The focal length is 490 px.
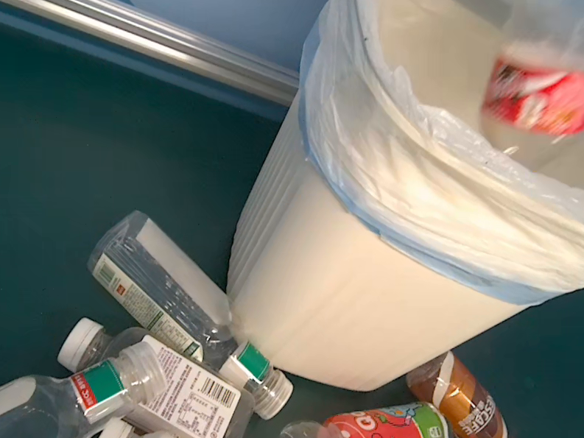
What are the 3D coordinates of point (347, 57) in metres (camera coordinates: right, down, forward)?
(0.030, -0.083, 0.296)

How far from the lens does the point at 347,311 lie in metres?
0.388

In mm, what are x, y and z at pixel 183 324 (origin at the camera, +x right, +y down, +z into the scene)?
(-92, 84, 397)

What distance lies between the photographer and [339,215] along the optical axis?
324mm

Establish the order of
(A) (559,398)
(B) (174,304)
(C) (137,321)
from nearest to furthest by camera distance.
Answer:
(B) (174,304) → (C) (137,321) → (A) (559,398)

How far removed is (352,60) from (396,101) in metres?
0.041

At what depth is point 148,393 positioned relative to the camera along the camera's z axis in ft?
1.087

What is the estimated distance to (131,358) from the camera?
0.333 metres

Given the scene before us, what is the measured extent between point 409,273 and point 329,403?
0.198 meters

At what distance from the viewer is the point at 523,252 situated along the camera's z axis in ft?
0.988

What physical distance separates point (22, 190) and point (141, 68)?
23.3cm

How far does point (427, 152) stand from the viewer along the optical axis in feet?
0.875

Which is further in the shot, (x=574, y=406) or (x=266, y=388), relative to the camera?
(x=574, y=406)

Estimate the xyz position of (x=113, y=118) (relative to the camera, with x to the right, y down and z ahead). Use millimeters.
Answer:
(-204, -101, 564)

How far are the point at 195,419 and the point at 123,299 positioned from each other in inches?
4.50

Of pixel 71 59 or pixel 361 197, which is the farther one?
pixel 71 59

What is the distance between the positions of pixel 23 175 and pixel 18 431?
0.262 meters

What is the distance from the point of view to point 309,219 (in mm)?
345

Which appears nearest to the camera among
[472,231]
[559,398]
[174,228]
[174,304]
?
[472,231]

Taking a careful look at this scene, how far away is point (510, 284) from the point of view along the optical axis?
13.05 inches

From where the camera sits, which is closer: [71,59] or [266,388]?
[266,388]

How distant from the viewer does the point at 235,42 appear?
2.046 ft

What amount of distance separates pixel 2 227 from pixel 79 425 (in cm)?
21.4
